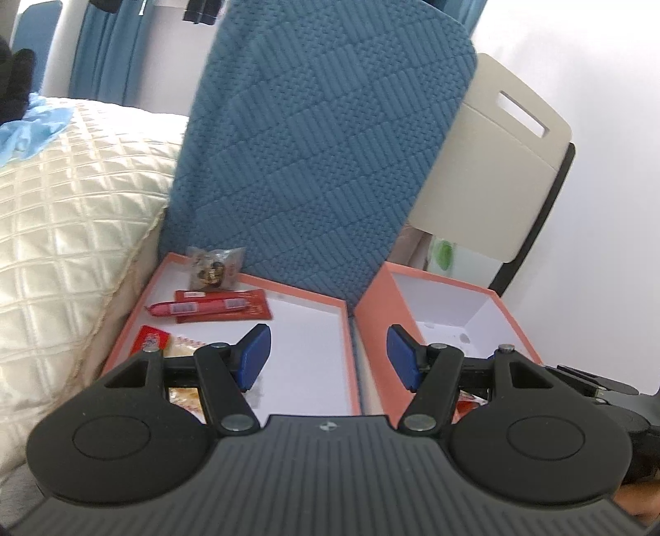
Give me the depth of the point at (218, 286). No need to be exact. ~456mm
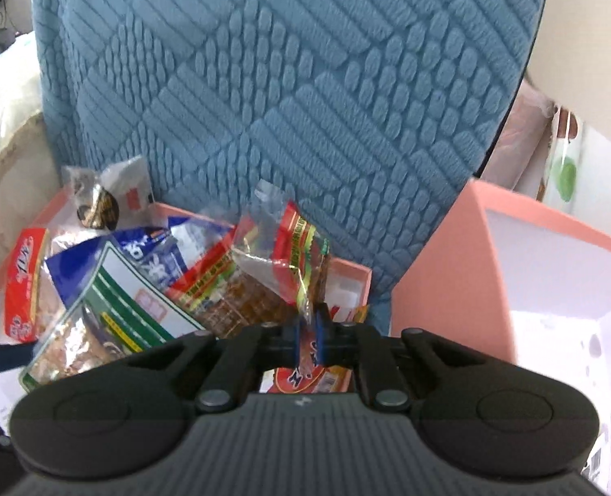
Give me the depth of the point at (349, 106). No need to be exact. ~128mm
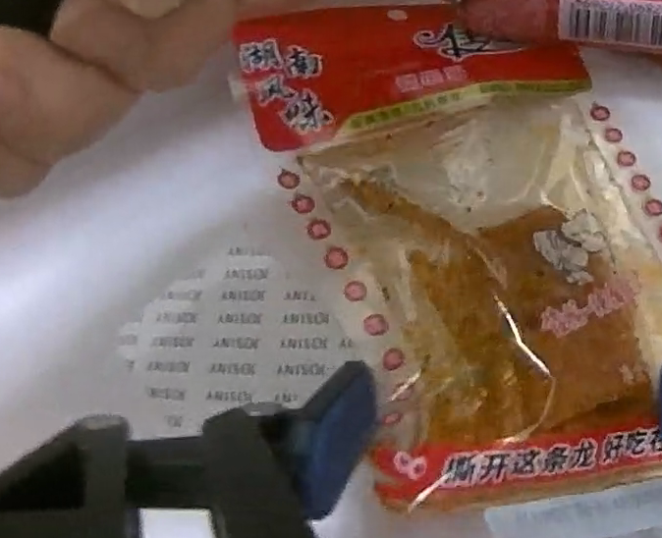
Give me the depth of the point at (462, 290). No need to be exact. ~144mm
